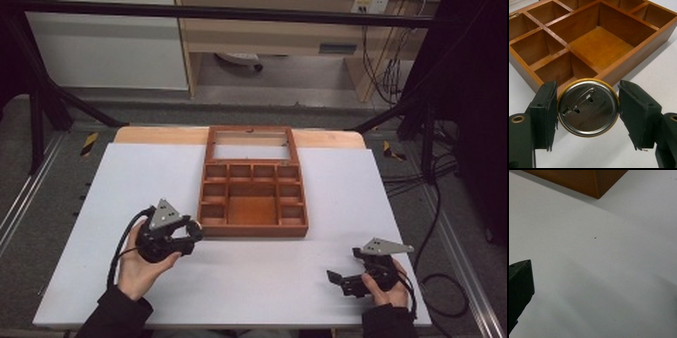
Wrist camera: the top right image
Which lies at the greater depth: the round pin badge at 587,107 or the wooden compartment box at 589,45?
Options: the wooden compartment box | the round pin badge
the wooden compartment box
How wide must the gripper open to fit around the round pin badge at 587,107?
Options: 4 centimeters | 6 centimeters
4 centimeters
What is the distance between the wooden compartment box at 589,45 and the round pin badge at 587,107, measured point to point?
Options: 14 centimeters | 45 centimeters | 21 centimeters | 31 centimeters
21 centimeters
